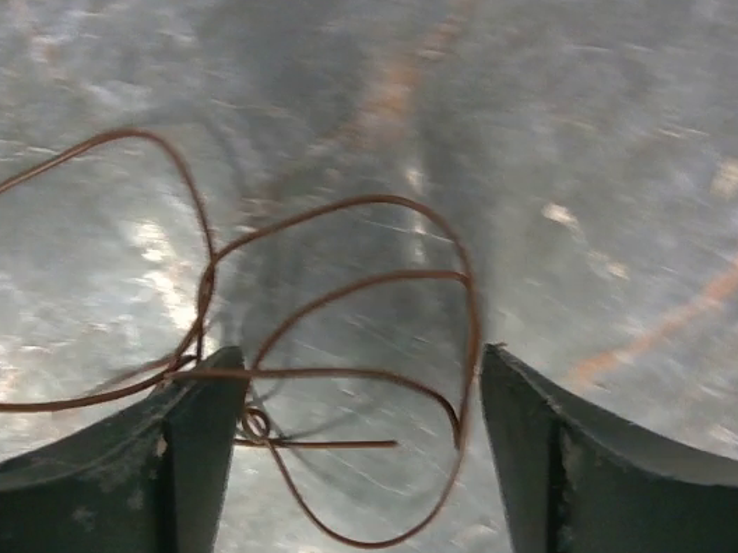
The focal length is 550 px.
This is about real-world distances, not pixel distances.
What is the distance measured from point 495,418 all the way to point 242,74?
10.8cm

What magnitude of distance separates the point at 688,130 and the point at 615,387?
0.077 m

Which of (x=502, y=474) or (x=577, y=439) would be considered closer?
(x=577, y=439)

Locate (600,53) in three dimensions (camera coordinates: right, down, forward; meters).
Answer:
(0.058, -0.056, 0.139)

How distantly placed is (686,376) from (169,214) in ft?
0.525

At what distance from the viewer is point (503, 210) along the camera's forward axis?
0.489 feet

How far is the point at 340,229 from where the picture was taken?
0.148 metres

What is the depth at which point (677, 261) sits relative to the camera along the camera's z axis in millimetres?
156

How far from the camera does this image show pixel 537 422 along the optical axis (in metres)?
0.106

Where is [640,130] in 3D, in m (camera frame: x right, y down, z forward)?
(0.072, -0.039, 0.145)

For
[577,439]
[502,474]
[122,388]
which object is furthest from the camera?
[122,388]

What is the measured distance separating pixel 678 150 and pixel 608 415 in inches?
3.45

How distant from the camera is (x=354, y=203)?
14.7 cm

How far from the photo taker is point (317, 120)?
14.0cm

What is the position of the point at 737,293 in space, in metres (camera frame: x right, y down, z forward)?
(0.109, 0.005, 0.160)

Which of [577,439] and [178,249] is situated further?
[178,249]

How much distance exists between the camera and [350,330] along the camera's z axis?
0.514 feet

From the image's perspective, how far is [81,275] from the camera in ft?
0.486

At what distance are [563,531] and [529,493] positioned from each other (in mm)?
19

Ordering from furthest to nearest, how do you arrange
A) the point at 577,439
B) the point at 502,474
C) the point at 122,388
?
the point at 122,388 > the point at 502,474 > the point at 577,439

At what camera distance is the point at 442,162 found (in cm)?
14.5

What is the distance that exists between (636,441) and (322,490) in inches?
4.48
